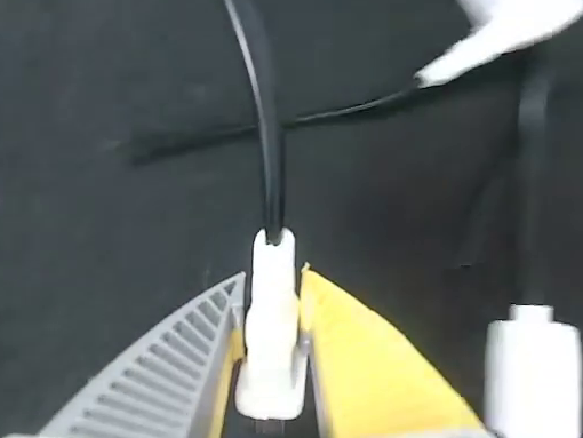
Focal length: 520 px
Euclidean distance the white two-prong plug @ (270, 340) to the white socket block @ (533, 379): 5.8 inches
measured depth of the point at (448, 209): 9.0 inches
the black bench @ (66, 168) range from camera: 8.0 inches
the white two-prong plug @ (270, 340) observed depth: 4.7 inches
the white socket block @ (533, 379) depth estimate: 8.5 inches
